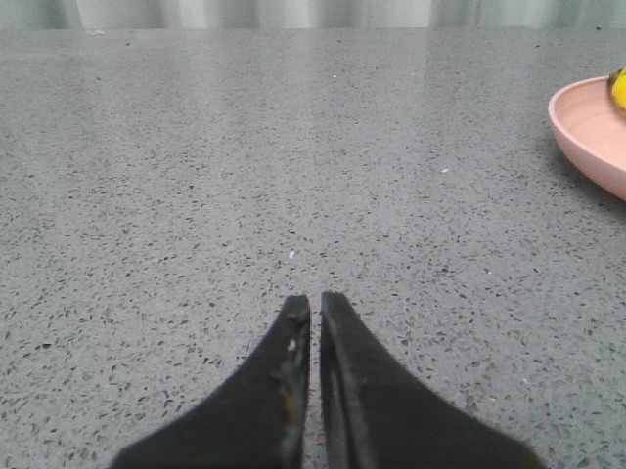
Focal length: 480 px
Q1. What's the depth to the spot at (427, 359)?
A1. 6.9 inches

Q2. Is the spot at (134, 256) more distant from the camera than 20 inches? Yes or no?
A2. No

Q3. How far off is the spot at (103, 162) from whoever took this picture?
A3. 12.4 inches

